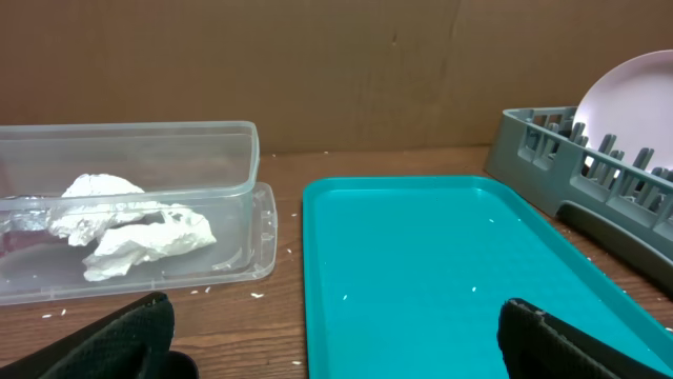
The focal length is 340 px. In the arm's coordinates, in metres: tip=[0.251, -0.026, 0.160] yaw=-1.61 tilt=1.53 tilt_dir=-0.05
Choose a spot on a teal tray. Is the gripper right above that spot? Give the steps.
Teal tray: at (428, 246)
Going straight down, the gripper lands: below the image
Offset right in the image ≈ 0.115 m
Offset up in the image ≈ 0.249 m
Image right, in the arm's axes = (cos(yaw), sin(yaw)) = (cos(-1.61), sin(-1.61)) = (-0.039, -0.999)
Image up, in the arm's axes = (-sin(yaw), cos(yaw)) = (0.999, -0.039)
Move = offset right * image right + offset up * image up = 0.115 * (-0.039, -0.999) + 0.249 * (0.999, -0.039) = (0.244, -0.125) m
New position = tip + move = (0.251, -0.026) + (0.244, -0.125) = (0.495, -0.151) m
Distance to move = sqrt(0.244^2 + (-0.125)^2) = 0.274 m
Lined up (within 0.02 m)? 0.274 >= 0.02, so no
